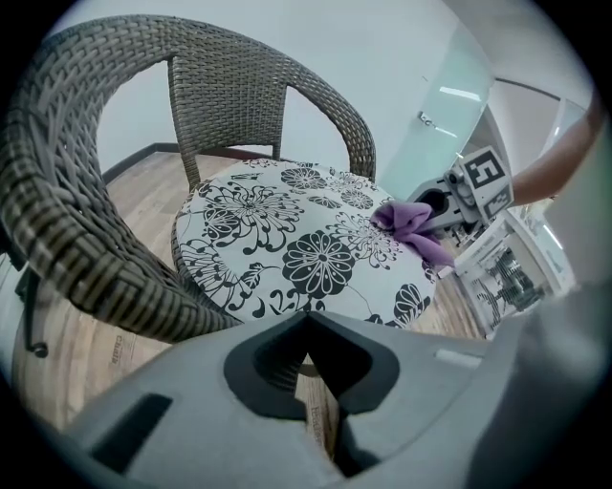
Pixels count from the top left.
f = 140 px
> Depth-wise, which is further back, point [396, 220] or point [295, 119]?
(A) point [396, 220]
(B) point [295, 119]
B
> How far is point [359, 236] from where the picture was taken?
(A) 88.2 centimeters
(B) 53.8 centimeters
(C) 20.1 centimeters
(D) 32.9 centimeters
C
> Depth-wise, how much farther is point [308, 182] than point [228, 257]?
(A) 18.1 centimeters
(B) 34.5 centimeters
A
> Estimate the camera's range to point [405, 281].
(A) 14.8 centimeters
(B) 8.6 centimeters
A
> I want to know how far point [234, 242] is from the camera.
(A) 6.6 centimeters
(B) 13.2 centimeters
B
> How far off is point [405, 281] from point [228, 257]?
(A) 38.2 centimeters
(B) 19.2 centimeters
B
